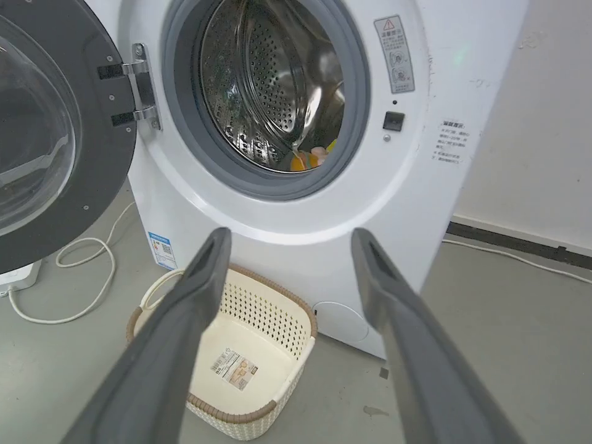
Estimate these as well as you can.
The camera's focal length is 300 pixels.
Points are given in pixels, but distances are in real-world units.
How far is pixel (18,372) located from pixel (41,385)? Looks like 7.0 centimeters.
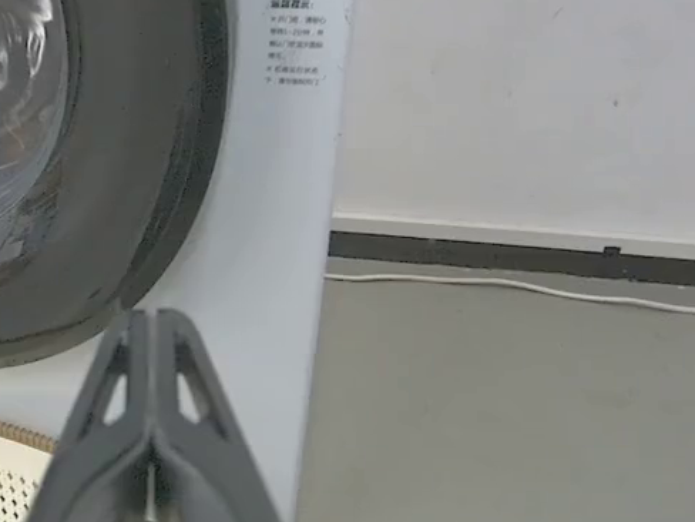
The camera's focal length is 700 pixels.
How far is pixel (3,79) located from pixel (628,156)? Looks like 81.1 centimeters.
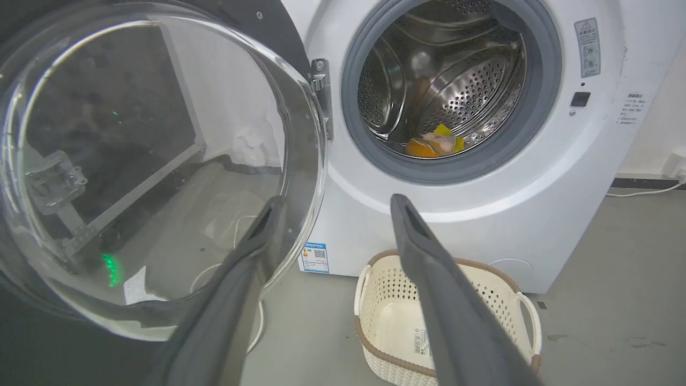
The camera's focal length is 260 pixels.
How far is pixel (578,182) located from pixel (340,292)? Looks like 55.6 centimeters.
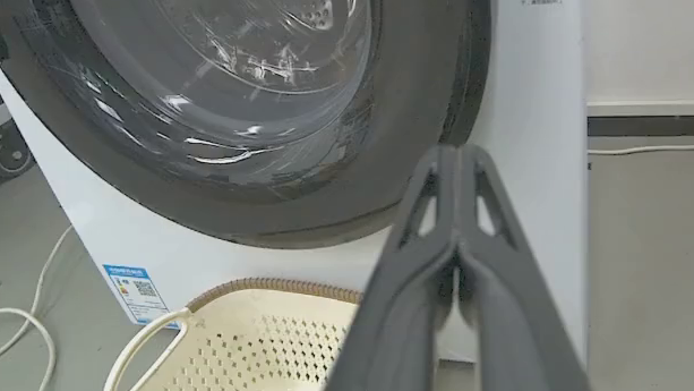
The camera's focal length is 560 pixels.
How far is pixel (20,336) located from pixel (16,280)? Looks like 16.3 centimeters.
